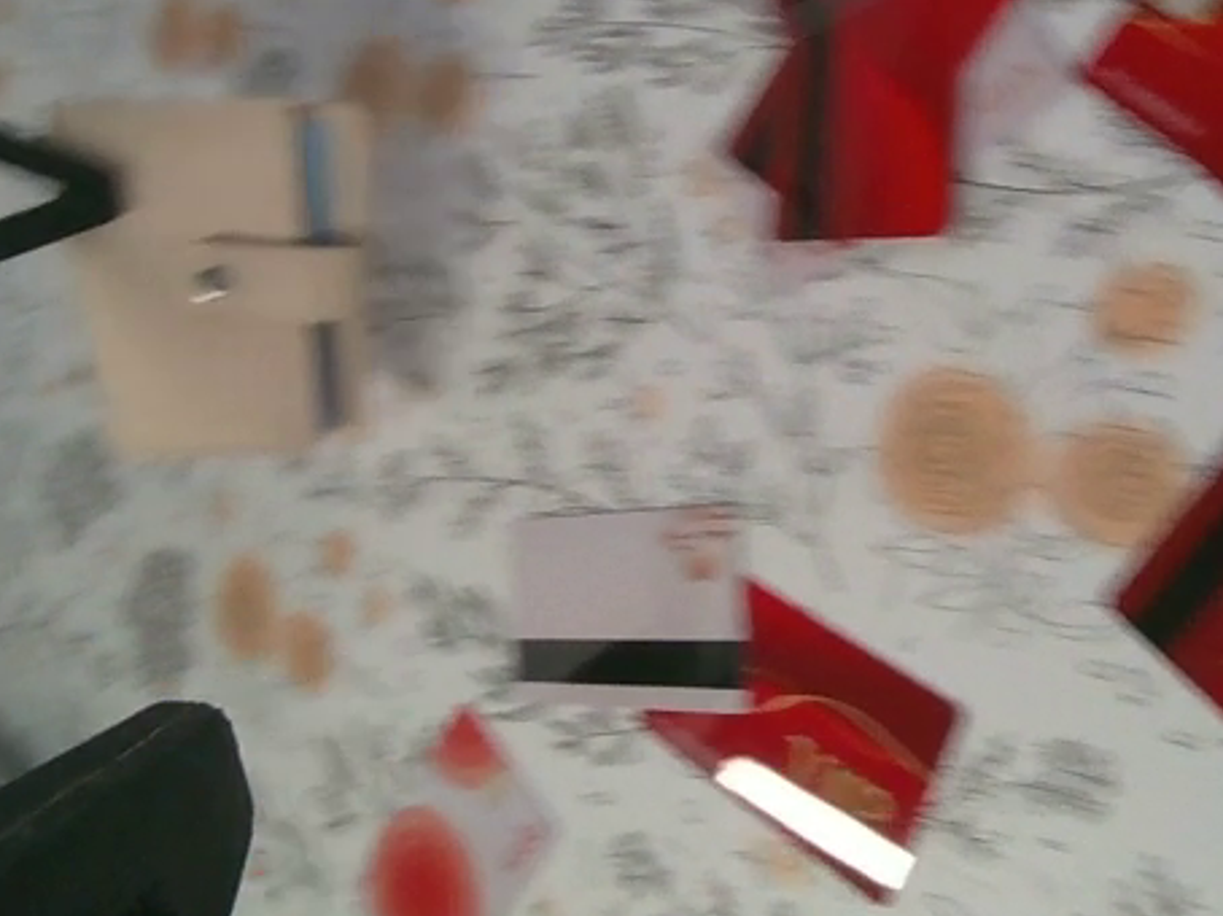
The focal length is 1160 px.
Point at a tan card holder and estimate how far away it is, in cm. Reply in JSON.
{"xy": [224, 268], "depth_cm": 33.8}
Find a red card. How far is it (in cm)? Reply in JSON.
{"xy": [828, 755], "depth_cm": 28.7}
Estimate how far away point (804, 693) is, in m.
0.292
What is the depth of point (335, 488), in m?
0.405
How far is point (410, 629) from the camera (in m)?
0.376
